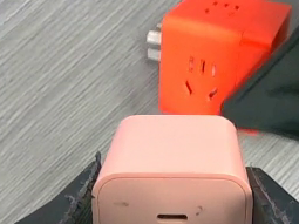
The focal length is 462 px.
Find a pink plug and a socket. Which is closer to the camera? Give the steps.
Pink plug: at (172, 203), depth ≈ 12.0 cm
Socket: at (221, 52), depth ≈ 23.5 cm
Compare the depths: 12.0 < 23.5
Closer to the camera: pink plug
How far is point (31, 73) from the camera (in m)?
0.31
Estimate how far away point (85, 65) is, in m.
0.31
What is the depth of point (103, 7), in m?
0.31
